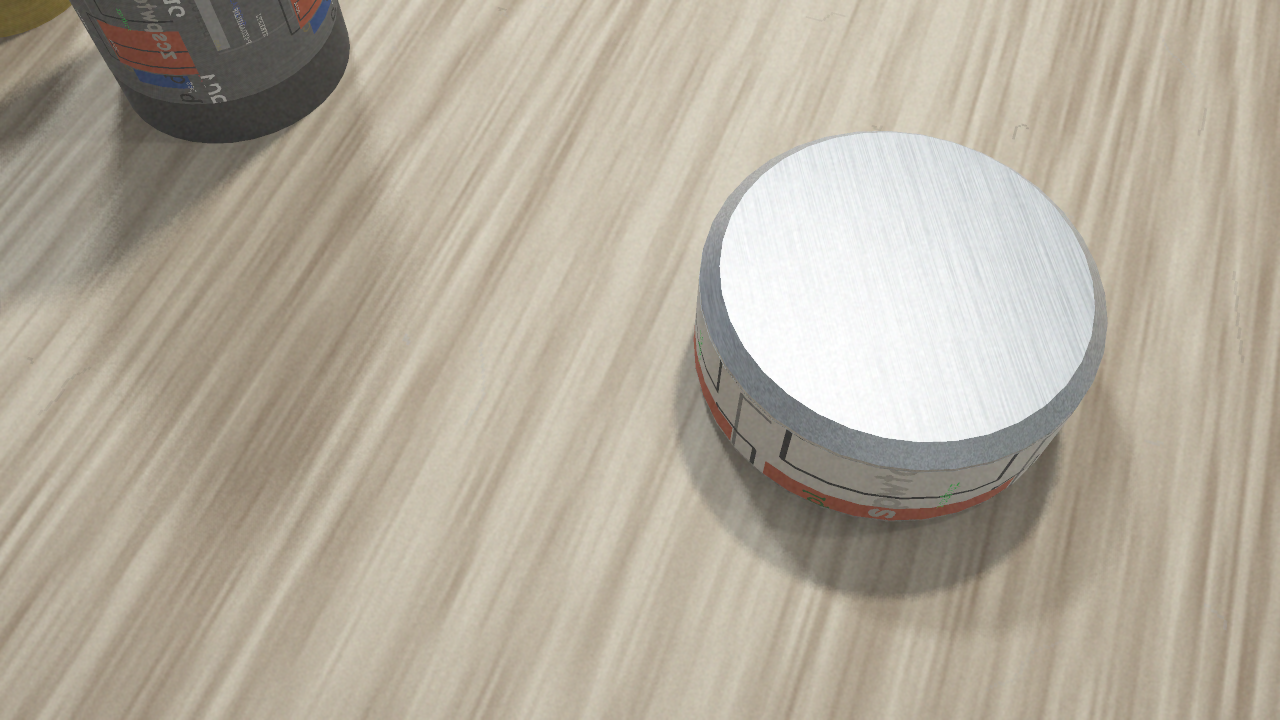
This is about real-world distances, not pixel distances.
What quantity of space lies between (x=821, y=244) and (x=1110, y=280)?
3.39 inches

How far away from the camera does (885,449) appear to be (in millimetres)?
205

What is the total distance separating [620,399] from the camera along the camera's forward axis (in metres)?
0.248

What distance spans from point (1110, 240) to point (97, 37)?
25.5cm

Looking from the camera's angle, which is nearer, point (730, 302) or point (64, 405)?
point (730, 302)

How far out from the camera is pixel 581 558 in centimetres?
22.9

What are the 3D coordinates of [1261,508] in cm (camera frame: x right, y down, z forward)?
(13.6, 3.2, 23.5)

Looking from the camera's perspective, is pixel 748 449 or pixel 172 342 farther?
pixel 172 342

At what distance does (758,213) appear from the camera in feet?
0.757

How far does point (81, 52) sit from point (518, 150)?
0.425ft

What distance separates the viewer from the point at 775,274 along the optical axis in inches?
8.77

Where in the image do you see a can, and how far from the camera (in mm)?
(894,324), 217 mm

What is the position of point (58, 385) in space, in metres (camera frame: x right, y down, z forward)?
(-0.135, 0.006, 0.250)

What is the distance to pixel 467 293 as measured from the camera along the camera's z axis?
262 millimetres

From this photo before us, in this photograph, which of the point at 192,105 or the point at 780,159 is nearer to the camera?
the point at 780,159

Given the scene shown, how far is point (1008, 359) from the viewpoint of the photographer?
213mm

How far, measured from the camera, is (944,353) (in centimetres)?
21.4
